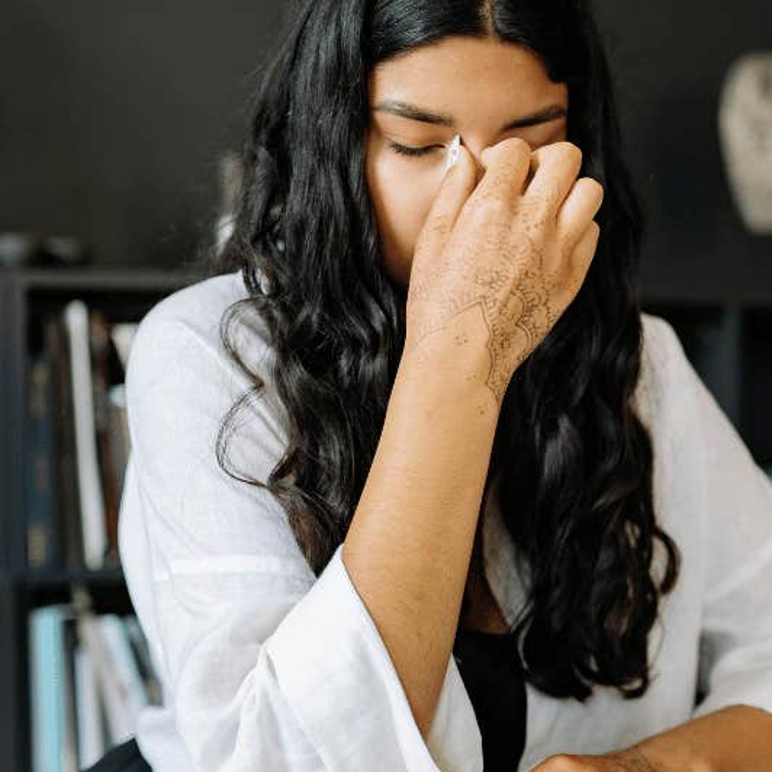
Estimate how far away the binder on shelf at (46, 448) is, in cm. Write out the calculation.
Edges: (45, 356), (45, 569)
Real size ~ 30.4 cm
Size in the image = 569 - 356 = 213 px
Focal length ~ 1460 px
Distance = focal length * real size / size in the image = 1460 * 30.4 / 213 = 208.4 cm
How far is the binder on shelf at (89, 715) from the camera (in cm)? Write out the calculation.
Edges: (82, 644), (90, 765)
Real size ~ 17.5 cm
Size in the image = sqrt((90 - 82)**2 + (765 - 644)**2) = 121 px
Distance = focal length * real size / size in the image = 1460 * 17.5 / 121 = 211.2 cm
